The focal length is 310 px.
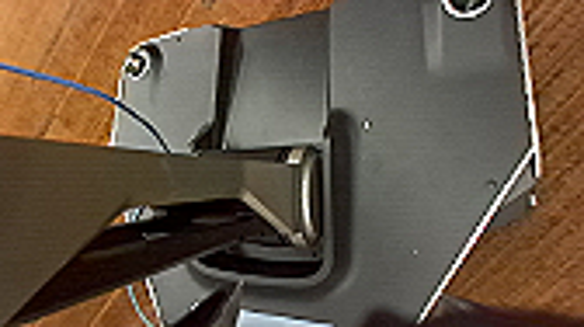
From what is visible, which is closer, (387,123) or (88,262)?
(88,262)

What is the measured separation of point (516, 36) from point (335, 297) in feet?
1.23

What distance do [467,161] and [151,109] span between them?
0.51 metres

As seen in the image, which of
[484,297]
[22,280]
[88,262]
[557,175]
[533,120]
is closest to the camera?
[22,280]

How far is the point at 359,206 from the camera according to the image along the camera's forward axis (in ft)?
1.28

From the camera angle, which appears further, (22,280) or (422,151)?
(422,151)

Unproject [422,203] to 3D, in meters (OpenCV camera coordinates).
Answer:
(0.155, 0.047, 0.372)

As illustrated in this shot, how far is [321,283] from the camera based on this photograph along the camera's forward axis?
1.269ft

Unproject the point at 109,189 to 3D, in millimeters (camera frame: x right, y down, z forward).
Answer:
(-88, 13, 152)

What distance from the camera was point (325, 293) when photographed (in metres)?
0.39

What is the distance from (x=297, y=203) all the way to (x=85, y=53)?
2.978 feet

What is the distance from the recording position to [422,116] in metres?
0.39

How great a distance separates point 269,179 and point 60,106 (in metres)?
0.95

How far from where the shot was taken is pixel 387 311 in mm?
362

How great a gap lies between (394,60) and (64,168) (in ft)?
1.28

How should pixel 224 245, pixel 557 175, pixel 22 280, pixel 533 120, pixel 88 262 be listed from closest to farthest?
1. pixel 22 280
2. pixel 88 262
3. pixel 224 245
4. pixel 533 120
5. pixel 557 175

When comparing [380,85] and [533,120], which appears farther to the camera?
[380,85]

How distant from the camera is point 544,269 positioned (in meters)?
0.55

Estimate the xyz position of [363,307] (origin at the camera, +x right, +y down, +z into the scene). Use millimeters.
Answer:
(85, 171, 371)

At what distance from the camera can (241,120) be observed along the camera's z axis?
0.52 m

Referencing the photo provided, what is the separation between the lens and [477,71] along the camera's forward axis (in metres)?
0.38

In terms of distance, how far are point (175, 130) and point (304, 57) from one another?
0.25 meters

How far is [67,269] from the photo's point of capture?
145 mm
